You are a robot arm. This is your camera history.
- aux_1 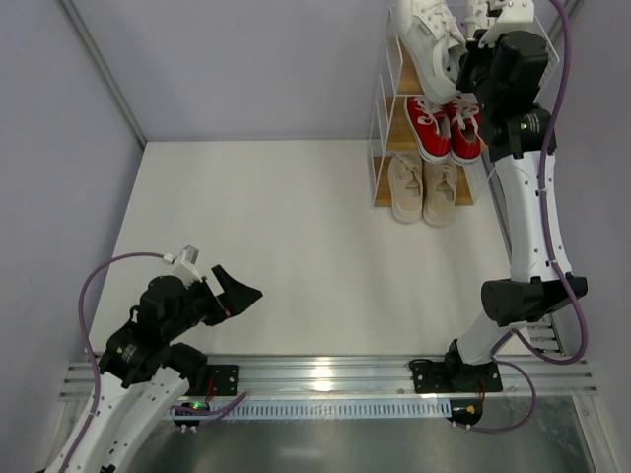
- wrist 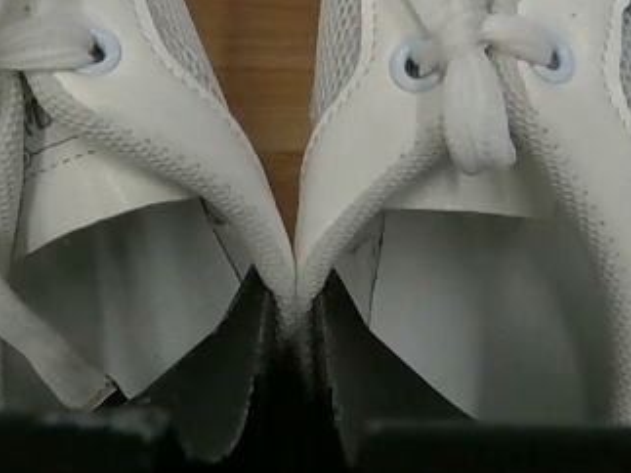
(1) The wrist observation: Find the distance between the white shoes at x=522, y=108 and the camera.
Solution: Close to 115 millimetres.
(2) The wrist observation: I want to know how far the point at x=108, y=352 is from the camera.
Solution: That's 140 millimetres.
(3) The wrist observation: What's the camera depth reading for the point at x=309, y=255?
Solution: Maybe 123 millimetres.
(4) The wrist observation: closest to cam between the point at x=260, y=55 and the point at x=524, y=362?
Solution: The nearer one is the point at x=524, y=362.
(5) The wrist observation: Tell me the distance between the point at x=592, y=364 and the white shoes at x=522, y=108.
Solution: Straight line: 46 millimetres.
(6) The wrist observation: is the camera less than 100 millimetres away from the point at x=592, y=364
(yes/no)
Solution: No.
